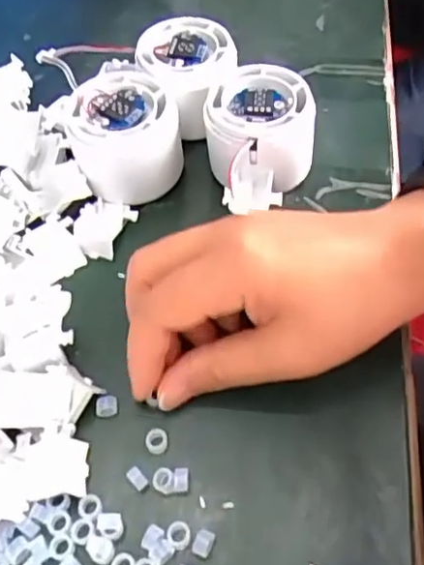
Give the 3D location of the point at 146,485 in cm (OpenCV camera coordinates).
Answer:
(-2.5, 8.0, 26.2)

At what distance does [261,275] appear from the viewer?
0.238m

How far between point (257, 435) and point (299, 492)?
0.028m

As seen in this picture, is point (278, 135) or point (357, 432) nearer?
point (357, 432)

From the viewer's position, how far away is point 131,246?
1.076 feet

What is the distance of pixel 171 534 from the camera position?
9.86 inches

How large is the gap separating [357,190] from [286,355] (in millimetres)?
131

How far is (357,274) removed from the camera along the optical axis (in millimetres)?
243

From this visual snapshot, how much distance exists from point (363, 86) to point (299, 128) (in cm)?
11.0

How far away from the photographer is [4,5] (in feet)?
1.499

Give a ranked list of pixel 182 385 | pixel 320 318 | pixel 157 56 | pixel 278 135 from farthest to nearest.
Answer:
pixel 157 56, pixel 278 135, pixel 182 385, pixel 320 318

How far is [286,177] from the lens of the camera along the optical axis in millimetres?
326

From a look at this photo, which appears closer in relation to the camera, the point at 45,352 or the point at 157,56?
the point at 45,352

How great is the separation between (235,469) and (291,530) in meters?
0.032

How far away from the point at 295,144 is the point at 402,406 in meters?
0.138

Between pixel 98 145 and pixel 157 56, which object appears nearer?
pixel 98 145

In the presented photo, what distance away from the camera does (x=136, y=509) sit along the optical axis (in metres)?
0.258

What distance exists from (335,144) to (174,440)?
19.5cm

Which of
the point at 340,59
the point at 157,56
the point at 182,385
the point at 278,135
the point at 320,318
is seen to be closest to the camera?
the point at 320,318

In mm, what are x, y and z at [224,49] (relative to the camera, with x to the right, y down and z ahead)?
(7, -132, 336)

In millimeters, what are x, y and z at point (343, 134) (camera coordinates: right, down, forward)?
(81, -91, 365)

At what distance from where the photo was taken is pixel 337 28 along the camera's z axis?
41.8cm

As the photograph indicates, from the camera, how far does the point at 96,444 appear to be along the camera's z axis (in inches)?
10.70
